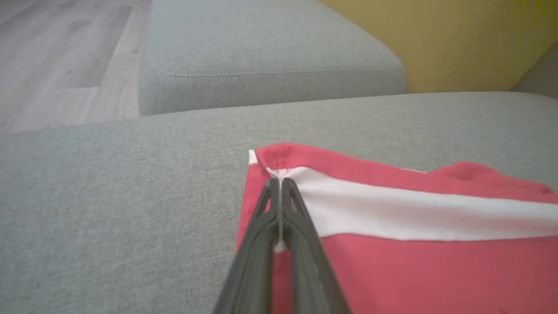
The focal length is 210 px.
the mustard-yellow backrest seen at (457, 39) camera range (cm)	41.2
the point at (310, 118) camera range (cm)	21.4
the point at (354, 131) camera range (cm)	20.2
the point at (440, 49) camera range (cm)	44.3
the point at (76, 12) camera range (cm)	135.6
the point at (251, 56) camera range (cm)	35.6
